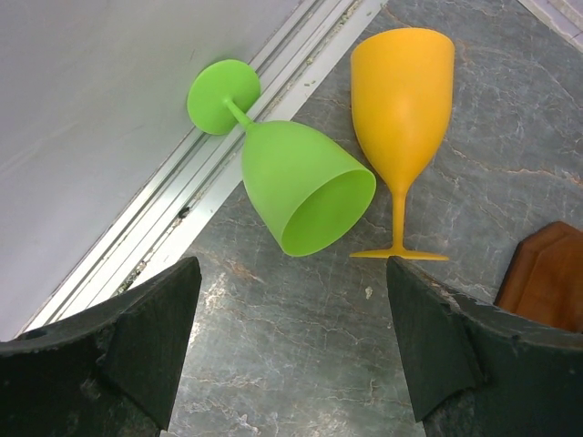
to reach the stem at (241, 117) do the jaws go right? no
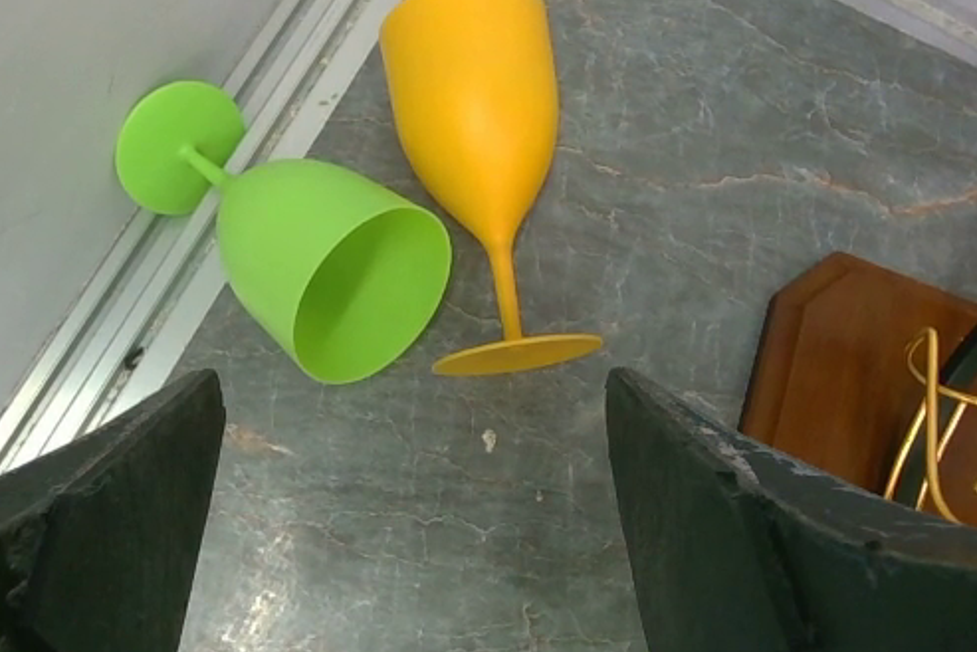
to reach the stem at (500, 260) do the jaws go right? yes
